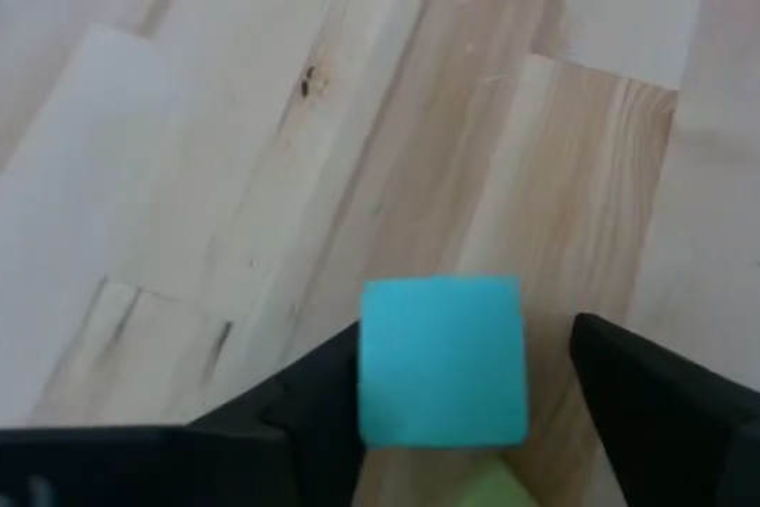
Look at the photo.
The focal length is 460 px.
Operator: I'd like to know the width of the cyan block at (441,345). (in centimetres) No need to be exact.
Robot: 3 cm
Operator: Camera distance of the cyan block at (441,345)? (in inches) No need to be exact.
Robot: 3 in
